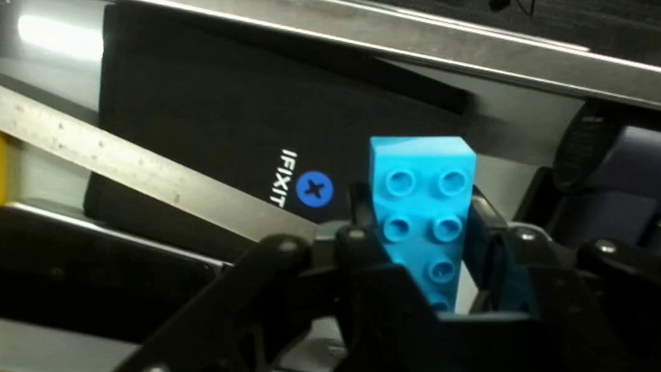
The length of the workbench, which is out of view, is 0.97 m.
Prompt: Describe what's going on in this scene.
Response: A dark gripper is holding a bright blue toy brick with round studs on it. Behind it, a black IFIXIT case and a metal ruler lie in what looks like a drawer or tray with metal edges.

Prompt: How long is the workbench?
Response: The workbench is 0.97 m long.

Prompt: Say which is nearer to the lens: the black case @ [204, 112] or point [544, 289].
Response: point [544, 289]

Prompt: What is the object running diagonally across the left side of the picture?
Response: It is a metal ruler.

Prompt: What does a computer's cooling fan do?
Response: It moves air through the computer to carry heat away from its parts.

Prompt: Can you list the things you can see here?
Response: There is a blue toy brick, a black IFIXIT case, a metal ruler, dark gripper fingers and some other dark items around the edges.

